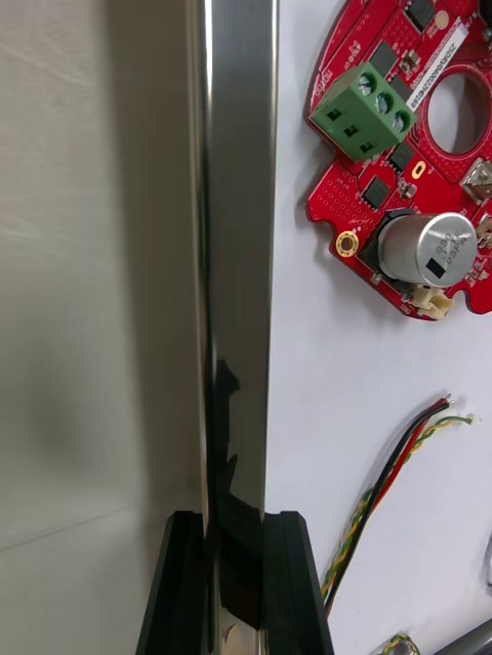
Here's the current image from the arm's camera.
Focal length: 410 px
**Question:** camera to the spot at [80, 316] distance pls
(in inches) Tell me briefly.
**Answer:** The distance from the camera to the spot at [80, 316] is 4.0 inches.

**Question:** depth of the spot at [79, 212]
(in inches) Tell me briefly.
**Answer:** The camera is separated from the spot at [79, 212] by 3.7 inches.

**Question:** Checking: how far is the spot at [63, 320] from my camera right now (inches)? Tell me briefly.
**Answer:** The depth of the spot at [63, 320] is 3.9 inches.

**Question:** How far away does the spot at [82, 336] sit from the point where this was shot (inches)? Tell me briefly.
**Answer:** The depth of the spot at [82, 336] is 4.0 inches.

